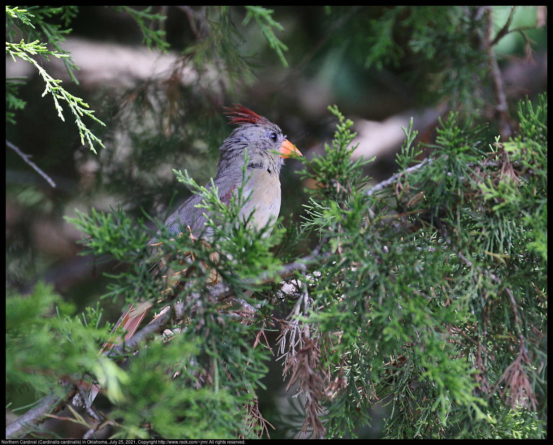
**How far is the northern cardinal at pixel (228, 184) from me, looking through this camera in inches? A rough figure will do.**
12 inches.

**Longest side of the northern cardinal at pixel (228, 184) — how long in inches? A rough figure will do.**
8 inches.

